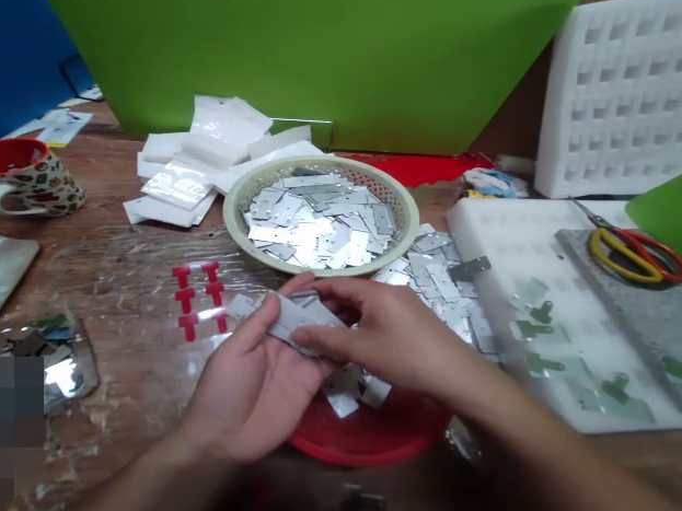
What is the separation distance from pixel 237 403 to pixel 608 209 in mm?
583

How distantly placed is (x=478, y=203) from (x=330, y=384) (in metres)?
0.354

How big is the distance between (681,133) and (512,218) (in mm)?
267

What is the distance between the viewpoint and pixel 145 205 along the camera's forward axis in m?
0.453

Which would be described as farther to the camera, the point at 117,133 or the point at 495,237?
the point at 117,133

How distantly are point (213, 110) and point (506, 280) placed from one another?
1.635 ft

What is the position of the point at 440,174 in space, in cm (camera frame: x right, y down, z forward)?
(18.2, -19.4, 61.3)

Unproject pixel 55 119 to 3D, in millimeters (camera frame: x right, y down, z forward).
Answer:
(-499, -309, 530)

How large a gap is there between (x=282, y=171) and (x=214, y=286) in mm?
214

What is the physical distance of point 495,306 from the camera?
0.429 m

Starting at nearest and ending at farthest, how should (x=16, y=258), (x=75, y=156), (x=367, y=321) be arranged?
(x=367, y=321)
(x=16, y=258)
(x=75, y=156)

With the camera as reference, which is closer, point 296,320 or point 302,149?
point 296,320

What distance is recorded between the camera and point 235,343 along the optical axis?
25.2cm

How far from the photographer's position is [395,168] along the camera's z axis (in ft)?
1.965

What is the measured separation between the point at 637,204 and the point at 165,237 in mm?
651

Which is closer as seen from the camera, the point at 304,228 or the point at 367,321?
the point at 367,321

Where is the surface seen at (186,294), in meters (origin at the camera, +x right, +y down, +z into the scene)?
(-0.183, 0.059, 0.421)

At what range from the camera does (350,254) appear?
1.387ft

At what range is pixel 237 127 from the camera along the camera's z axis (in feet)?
1.527

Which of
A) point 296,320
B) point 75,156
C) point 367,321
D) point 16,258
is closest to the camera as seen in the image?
point 367,321

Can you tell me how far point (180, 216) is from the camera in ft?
1.486

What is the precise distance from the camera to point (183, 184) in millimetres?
466

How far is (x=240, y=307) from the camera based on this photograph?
28.6cm
